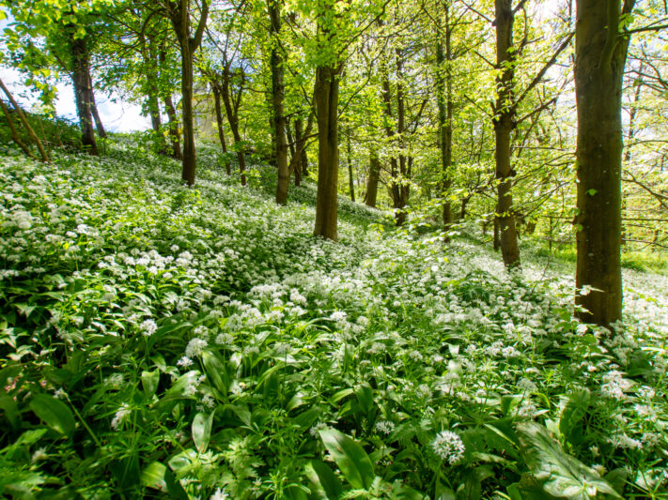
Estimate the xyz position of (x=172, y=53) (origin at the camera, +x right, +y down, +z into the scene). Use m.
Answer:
(-5.08, -6.15, 9.40)

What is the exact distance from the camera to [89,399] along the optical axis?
212 cm

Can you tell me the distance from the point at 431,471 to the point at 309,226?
26.5ft

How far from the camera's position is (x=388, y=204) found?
123 feet

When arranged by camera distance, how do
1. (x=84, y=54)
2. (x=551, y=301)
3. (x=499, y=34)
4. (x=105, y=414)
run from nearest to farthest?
(x=105, y=414) < (x=551, y=301) < (x=499, y=34) < (x=84, y=54)

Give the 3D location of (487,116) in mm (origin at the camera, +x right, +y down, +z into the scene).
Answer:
(3647, -3192, 7461)

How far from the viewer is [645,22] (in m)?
5.49

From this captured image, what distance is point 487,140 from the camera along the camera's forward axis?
1671 cm

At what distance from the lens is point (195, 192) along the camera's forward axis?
842 cm

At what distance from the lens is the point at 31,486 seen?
1.36m

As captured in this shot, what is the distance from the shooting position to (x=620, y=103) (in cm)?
365

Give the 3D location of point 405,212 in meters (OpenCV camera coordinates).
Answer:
(1.34, -0.71, 5.83)

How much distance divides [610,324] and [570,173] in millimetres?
1863

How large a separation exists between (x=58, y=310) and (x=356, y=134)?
14219 millimetres

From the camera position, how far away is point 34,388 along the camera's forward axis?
79.4 inches

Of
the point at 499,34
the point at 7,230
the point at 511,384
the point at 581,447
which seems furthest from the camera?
the point at 499,34

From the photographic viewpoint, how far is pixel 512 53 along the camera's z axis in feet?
22.3

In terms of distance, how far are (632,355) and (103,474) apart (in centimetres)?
482

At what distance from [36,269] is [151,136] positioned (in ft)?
26.8

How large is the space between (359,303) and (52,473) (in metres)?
3.18

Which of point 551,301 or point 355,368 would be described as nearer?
point 355,368

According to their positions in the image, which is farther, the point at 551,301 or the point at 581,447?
the point at 551,301

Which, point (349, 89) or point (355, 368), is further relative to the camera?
point (349, 89)
